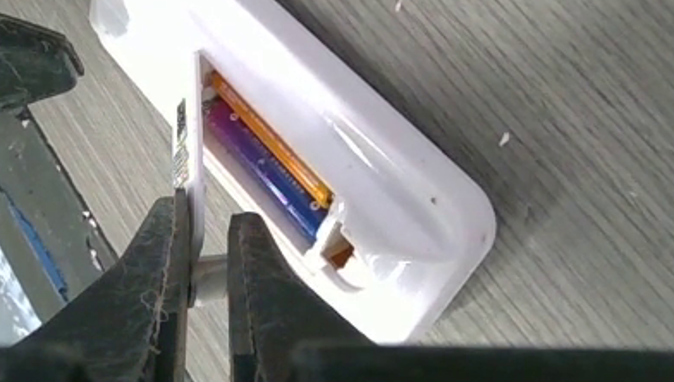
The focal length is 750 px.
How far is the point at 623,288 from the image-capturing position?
0.146 meters

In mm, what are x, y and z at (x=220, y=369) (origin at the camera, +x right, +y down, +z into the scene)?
(-41, 61, 258)

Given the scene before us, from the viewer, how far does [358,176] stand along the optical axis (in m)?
0.155

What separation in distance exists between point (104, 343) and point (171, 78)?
0.389ft

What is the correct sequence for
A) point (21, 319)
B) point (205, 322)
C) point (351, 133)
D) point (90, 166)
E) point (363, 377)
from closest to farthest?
1. point (363, 377)
2. point (205, 322)
3. point (351, 133)
4. point (90, 166)
5. point (21, 319)

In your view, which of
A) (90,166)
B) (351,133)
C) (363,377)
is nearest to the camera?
(363,377)

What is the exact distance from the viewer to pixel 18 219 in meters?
0.340

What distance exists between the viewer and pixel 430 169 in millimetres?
149

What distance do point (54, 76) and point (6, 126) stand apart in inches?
6.55

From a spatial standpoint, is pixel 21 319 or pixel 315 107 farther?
pixel 21 319

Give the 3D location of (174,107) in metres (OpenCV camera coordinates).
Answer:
(-0.043, -0.022, 0.191)

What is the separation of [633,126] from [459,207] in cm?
3.3

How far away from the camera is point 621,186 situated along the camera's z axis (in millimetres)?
139

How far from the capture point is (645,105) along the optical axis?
0.131 meters

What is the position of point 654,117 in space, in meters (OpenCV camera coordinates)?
(0.052, -0.012, 0.131)

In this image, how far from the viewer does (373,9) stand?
0.161 meters

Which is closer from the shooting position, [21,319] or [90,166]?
[90,166]

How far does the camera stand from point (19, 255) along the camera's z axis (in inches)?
13.85

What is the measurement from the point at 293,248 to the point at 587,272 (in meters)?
0.061

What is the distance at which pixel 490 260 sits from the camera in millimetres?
164

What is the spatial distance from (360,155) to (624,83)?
0.164 ft

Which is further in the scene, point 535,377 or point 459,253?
point 459,253
